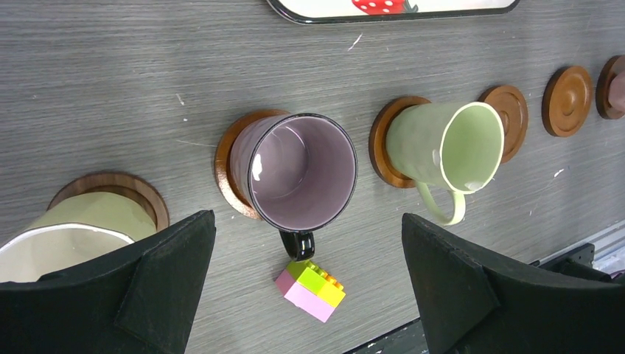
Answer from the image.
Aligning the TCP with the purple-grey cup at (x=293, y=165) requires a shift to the left.
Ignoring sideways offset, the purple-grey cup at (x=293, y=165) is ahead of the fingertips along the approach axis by 13.4 centimeters.
